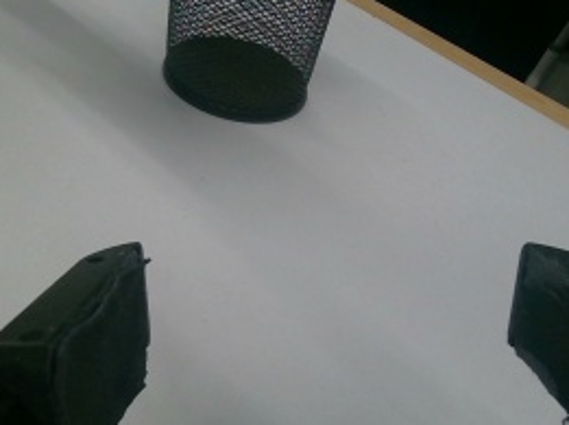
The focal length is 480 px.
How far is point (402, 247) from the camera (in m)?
0.214
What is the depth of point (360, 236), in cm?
21.3
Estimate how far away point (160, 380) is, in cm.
14.6
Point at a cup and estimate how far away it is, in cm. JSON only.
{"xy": [249, 42], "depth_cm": 22.9}
